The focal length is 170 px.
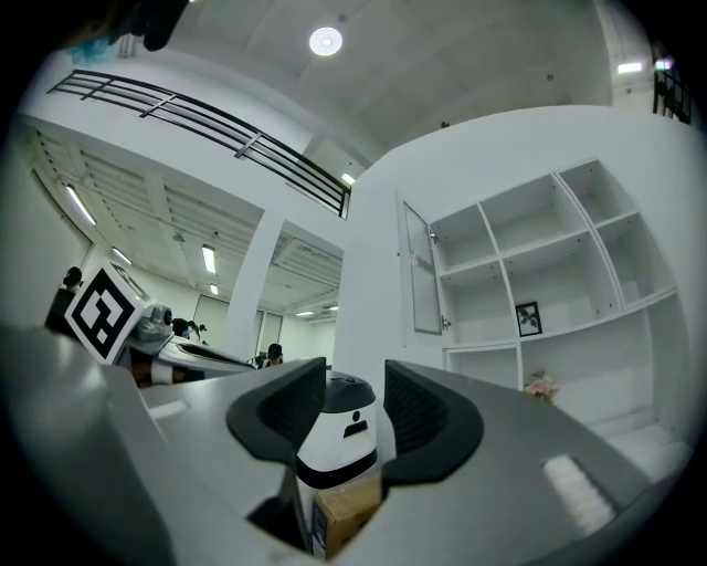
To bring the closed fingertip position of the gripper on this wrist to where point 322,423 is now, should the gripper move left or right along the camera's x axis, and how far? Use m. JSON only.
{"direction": "left", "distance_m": 0.132}

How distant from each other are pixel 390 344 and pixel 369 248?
913 mm

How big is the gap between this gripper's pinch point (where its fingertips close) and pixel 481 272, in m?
0.783

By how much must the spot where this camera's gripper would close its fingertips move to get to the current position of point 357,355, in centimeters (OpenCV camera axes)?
(2.3, 56.1, 117.0)

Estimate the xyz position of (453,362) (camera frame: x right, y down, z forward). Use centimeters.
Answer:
(41.0, 34.5, 59.6)

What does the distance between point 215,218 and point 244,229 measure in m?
0.439

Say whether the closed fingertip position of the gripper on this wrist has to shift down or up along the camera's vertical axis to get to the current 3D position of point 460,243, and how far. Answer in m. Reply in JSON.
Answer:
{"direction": "up", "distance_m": 0.268}

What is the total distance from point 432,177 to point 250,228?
85.80 inches

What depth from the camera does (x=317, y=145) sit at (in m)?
2.903

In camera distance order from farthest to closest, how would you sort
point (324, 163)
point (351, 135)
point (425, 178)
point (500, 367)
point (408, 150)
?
point (324, 163), point (351, 135), point (408, 150), point (425, 178), point (500, 367)

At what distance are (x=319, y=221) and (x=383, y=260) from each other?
0.894 meters

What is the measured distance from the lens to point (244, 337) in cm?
107.1

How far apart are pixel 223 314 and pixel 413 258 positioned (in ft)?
21.817

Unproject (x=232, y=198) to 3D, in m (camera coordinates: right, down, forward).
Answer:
(-1.138, -0.752, 1.250)

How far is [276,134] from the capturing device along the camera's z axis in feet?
6.993

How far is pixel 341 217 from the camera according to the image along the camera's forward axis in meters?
2.297

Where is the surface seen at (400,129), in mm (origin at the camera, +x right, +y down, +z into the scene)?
(989, -3280, 2859)

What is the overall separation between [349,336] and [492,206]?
4.494 ft

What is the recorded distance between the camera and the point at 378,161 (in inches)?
81.26

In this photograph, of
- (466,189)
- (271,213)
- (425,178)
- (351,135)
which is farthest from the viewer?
(351,135)

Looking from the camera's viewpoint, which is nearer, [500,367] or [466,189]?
[500,367]

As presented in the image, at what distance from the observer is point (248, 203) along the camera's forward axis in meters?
1.323

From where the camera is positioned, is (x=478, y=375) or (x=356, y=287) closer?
(x=478, y=375)

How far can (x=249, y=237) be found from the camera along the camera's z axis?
82.50 inches

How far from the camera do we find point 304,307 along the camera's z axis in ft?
17.329

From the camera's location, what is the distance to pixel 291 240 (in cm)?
198.7

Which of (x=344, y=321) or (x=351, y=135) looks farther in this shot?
(x=351, y=135)
